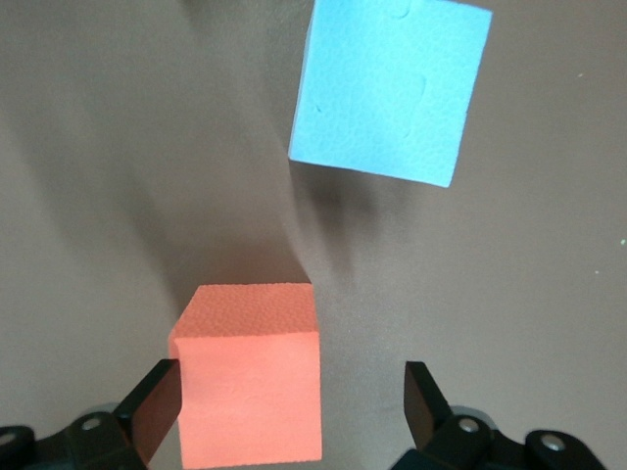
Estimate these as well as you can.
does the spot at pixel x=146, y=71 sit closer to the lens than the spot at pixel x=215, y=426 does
No.
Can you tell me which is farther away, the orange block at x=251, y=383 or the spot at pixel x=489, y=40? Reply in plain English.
Checking the orange block at x=251, y=383 against the spot at pixel x=489, y=40, the farther from the camera turns out to be the spot at pixel x=489, y=40.
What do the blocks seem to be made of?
They seem to be made of foam.
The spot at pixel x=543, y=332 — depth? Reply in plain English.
The spot at pixel x=543, y=332 appears at a camera distance of 22.6cm.
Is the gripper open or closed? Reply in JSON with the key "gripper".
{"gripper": "open"}
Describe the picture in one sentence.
A black two-fingered gripper is spread over a plain greyish surface, with an orange-pink block near its left finger and a light blue block farther away.
